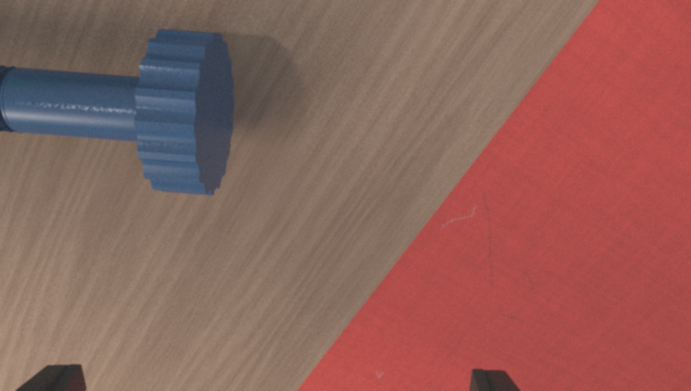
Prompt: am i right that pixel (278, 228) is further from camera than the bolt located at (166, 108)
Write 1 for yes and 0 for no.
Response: 1

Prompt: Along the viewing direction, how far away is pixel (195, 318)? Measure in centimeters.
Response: Approximately 18 cm

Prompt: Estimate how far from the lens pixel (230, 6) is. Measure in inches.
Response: Approximately 5 in

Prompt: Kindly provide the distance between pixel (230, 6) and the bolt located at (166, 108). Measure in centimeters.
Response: Approximately 4 cm

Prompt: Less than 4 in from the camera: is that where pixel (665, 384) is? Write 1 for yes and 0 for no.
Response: 0

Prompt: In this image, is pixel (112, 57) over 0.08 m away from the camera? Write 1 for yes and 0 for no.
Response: 1

